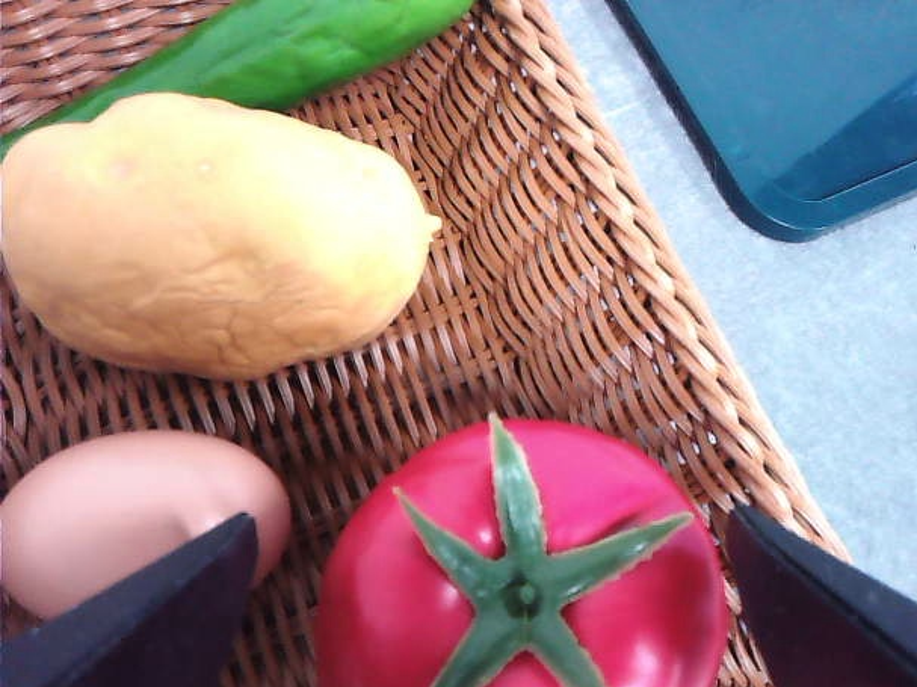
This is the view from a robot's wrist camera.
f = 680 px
> Along the approach axis, how far is the egg at (129, 506) ahead of the jaws in cm? Just the number.
1.9
> What's the along-axis gap between the gripper tips and the yellowish potato at (212, 233) in cm? Just the number.
4.0
> Which way should you move, and how far in each direction, so you point directly at the yellowish potato at (212, 233) in cm?
left: 6.0 / up: 4.6
> Whether the egg at (129, 506) is to the gripper's right.
Nope.
